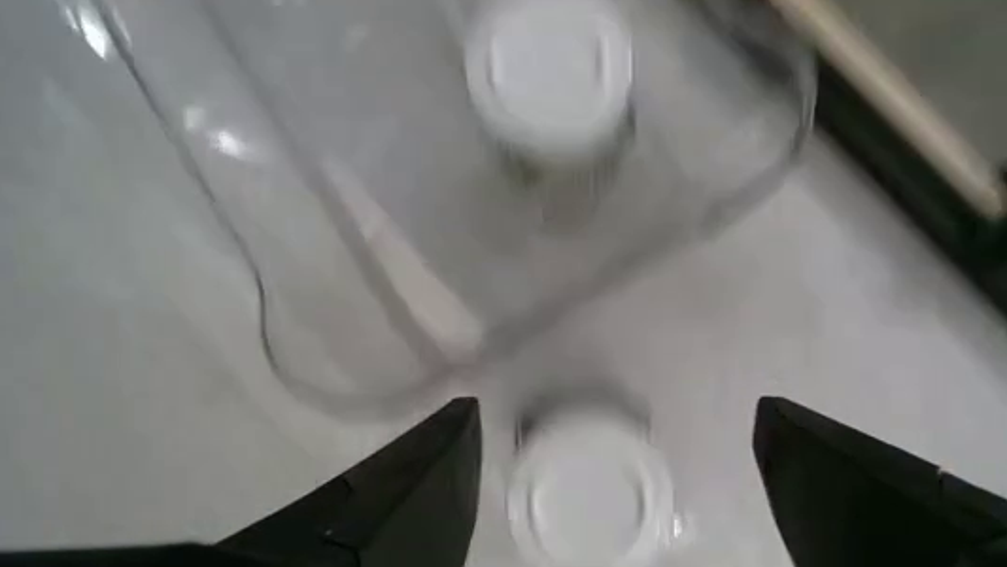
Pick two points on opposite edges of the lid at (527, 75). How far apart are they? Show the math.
Physical size ~ 4.3 cm
Opposite edges: (468, 78), (632, 70)
Apparent size = sqrt((632 - 468)**2 + (78 - 70)**2) = 164 px
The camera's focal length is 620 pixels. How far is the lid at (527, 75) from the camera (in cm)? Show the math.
Distance from the camera = focal length * physical size / apparent size = 620 * 4.3 / 164 = 16.3 cm
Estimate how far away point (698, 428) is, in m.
0.270
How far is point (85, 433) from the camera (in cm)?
26.5
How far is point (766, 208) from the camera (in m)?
0.272
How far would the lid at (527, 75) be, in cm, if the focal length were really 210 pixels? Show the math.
Distance from the camera = focal length * physical size / apparent size = 210 * 4.3 / 164 = 5.5 cm
